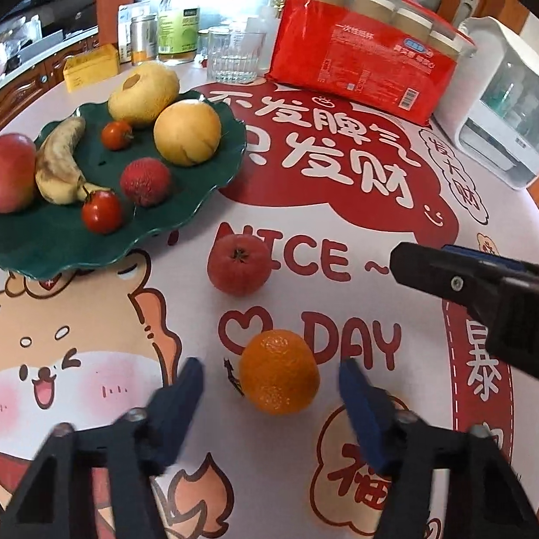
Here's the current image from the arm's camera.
- Does the width of the small orange fruit at (280, 376) exceed 0.6 in? Answer yes or no.
- yes
